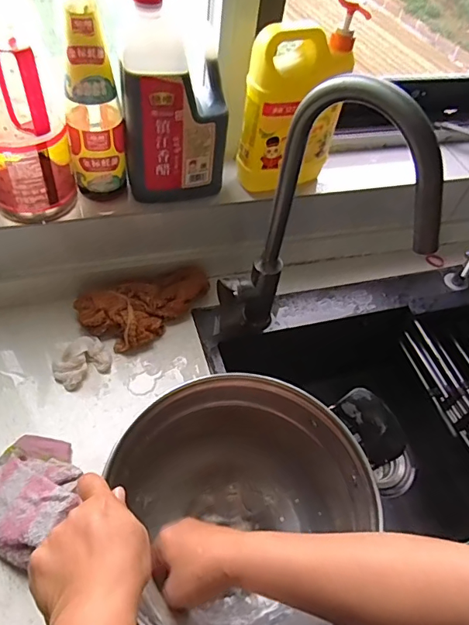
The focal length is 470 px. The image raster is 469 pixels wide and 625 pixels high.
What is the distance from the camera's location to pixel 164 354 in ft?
2.288

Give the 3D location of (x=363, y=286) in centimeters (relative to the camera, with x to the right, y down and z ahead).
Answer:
(23.4, -4.6, 84.6)

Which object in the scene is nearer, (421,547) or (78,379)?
(421,547)

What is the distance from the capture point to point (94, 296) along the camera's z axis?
699 mm

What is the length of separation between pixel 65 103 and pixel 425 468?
970mm

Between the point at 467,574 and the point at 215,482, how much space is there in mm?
322

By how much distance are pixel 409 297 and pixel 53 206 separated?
23.91 inches

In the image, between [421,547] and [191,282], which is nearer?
[421,547]

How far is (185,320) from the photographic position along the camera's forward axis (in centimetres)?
73.4

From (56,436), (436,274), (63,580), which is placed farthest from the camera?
(436,274)

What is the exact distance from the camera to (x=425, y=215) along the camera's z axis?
0.430 m

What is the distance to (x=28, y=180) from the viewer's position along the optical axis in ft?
1.898

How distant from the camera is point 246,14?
612 millimetres

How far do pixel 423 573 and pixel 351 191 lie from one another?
60.5 cm

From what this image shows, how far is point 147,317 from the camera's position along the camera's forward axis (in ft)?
2.292

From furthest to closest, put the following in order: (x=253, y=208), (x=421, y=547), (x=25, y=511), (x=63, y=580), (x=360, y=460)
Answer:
(x=253, y=208), (x=25, y=511), (x=360, y=460), (x=63, y=580), (x=421, y=547)

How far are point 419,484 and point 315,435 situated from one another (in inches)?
24.18

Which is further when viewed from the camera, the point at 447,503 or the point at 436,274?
the point at 447,503

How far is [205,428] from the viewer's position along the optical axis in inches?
22.31

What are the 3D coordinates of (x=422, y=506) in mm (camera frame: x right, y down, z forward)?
(396, 410, 985)

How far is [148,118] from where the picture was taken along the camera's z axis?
582mm

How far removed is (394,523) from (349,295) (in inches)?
19.94

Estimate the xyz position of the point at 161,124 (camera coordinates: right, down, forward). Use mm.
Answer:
(-93, -239, 592)
